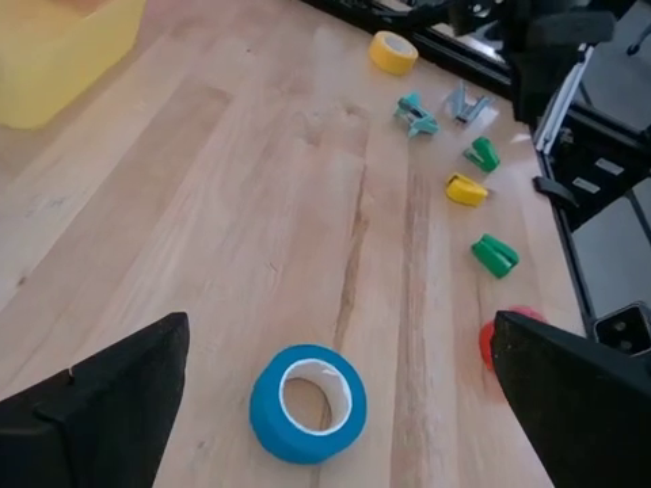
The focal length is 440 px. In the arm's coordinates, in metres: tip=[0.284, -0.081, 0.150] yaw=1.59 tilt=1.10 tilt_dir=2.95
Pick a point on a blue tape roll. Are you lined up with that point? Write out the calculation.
Blue tape roll: at (301, 446)
Where the gripper would land if lowered straight down: (199, 473)
Error right in the image ≈ 0.045 m
Error up in the image ≈ 0.011 m
Image right, in the arm's axes = (cos(yaw), sin(yaw)) = (cos(1.59), sin(1.59)) = (-0.019, 1.000)
Image up, in the arm's axes = (-sin(yaw), cos(yaw)) = (-1.000, -0.019)
Move = error right × image right + error up × image up = 0.045 × (-0.019, 1.000) + 0.011 × (-1.000, -0.019) = (-0.012, 0.045) m
Target = tip + move = (0.284, -0.081) + (-0.012, 0.045) = (0.272, -0.036) m
Distance to move = √((-0.012)² + 0.045²) = 0.047 m
Lined up (within 0.02 m)? 0.047 ≥ 0.02, so no
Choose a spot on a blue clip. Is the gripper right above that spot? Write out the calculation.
Blue clip: at (410, 110)
Where the gripper would land if lowered straight down: (199, 473)
Error right in the image ≈ 0.176 m
Error up in the image ≈ 0.383 m
Image right, in the arm's axes = (cos(yaw), sin(yaw)) = (cos(1.59), sin(1.59)) = (-0.019, 1.000)
Image up, in the arm's axes = (-sin(yaw), cos(yaw)) = (-1.000, -0.019)
Move = error right × image right + error up × image up = 0.176 × (-0.019, 1.000) + 0.383 × (-1.000, -0.019) = (-0.386, 0.169) m
Target = tip + move = (0.284, -0.081) + (-0.386, 0.169) = (-0.102, 0.088) m
Distance to move = √((-0.386)² + 0.169²) = 0.421 m
Lined up (within 0.02 m)? 0.421 ≥ 0.02, so no
